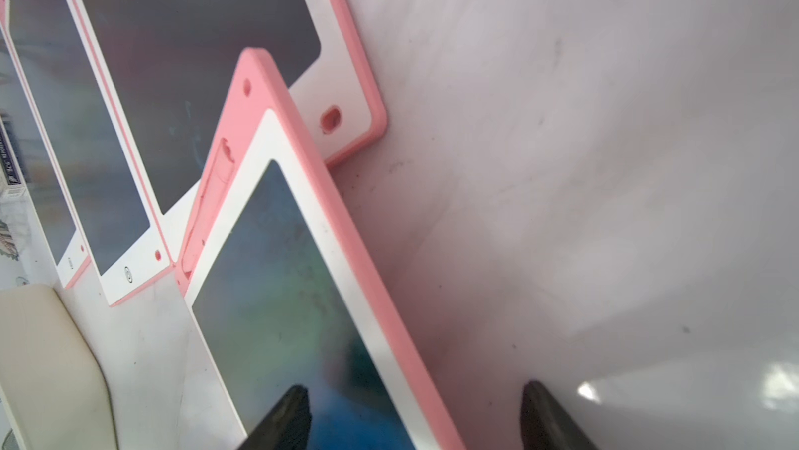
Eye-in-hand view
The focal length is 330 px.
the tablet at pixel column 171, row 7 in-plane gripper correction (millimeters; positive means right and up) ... (-108, 101)
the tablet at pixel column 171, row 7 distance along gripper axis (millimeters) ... 106
